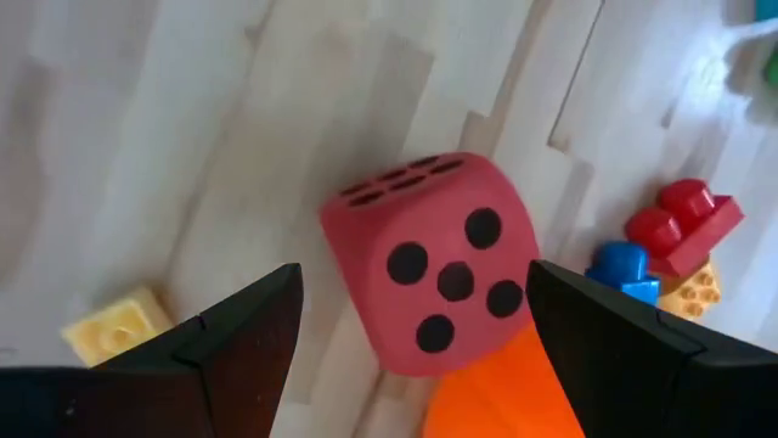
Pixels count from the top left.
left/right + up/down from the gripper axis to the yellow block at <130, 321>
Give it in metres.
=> left by 0.128m, then down by 0.053m
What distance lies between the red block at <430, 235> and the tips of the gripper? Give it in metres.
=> roughly 0.041m
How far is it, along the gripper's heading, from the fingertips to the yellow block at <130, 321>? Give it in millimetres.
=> roughly 56mm
